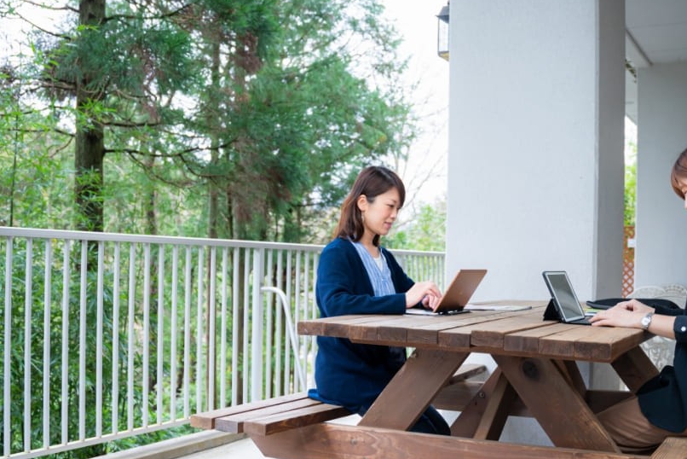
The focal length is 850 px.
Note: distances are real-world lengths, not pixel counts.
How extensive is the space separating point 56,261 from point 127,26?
117 inches

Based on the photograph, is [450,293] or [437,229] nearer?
[450,293]

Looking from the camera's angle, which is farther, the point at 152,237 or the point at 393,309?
the point at 152,237

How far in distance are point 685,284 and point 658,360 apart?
398 cm

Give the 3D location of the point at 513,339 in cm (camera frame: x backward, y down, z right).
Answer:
(-227, 29, 45)

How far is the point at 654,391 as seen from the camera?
2.46 metres

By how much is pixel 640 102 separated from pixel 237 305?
18.2 ft

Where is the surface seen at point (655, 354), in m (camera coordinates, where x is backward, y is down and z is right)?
(-4.49, 0.66, 1.65)

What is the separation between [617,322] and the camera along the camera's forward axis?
2.51 metres

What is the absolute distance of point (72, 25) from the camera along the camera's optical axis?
8989mm

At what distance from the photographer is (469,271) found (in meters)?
2.95

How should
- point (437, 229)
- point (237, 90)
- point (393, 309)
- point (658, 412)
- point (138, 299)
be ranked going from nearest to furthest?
point (658, 412) → point (393, 309) → point (138, 299) → point (237, 90) → point (437, 229)

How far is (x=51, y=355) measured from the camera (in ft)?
15.0

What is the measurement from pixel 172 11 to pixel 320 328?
7888 mm

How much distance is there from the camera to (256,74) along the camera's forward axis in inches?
436

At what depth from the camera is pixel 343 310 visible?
2908mm

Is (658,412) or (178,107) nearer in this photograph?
(658,412)

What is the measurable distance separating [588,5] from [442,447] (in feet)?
6.84

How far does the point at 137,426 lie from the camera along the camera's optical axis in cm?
469

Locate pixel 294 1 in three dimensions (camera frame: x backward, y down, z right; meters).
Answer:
(-12.65, -3.36, -0.72)

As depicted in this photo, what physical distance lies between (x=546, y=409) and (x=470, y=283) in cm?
64

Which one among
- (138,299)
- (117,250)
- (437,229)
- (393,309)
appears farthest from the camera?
(437,229)

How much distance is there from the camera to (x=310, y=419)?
276 cm
